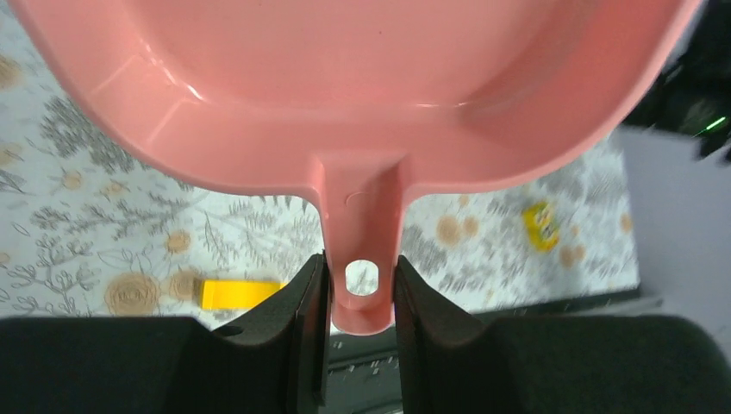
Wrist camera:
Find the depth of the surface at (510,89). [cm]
about 11.4 centimetres
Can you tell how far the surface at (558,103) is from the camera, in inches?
about 4.1 inches
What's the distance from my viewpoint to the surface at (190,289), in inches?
about 13.1 inches
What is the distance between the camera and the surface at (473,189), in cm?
about 10.7 centimetres
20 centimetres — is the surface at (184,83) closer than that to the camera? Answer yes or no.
yes
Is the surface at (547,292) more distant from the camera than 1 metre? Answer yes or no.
no
